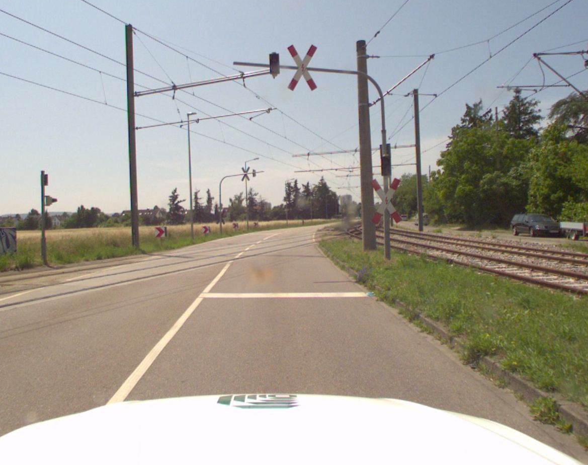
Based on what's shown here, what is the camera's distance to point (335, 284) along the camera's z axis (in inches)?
423

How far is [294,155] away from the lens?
151 feet

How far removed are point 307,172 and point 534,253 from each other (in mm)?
30012

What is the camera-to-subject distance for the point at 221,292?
9629 millimetres

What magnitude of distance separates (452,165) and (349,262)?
1587 inches

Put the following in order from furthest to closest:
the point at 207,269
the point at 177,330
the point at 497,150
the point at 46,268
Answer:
the point at 497,150
the point at 46,268
the point at 207,269
the point at 177,330

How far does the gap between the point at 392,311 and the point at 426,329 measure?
1.33 metres

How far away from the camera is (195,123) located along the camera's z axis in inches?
834

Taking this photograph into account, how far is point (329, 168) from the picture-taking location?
45.2 meters

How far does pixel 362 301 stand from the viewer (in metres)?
8.71

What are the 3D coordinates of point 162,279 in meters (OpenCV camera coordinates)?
(-3.19, 1.10, 11.39)

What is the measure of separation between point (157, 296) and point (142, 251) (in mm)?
13428

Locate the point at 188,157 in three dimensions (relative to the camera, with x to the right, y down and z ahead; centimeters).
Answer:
(-735, -508, 3263)

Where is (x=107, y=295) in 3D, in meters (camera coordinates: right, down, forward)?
(-3.60, 1.18, 9.07)

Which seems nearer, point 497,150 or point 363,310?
point 363,310

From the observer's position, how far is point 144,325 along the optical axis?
6.71 metres

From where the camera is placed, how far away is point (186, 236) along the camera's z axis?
1327 inches

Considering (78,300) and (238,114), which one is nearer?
(78,300)

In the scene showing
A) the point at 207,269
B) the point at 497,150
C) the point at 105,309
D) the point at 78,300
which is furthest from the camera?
the point at 497,150

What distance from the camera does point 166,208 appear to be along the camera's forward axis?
24.8m

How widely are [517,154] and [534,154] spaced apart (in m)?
5.68

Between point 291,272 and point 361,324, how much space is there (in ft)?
21.0

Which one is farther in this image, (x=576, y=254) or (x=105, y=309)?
(x=576, y=254)
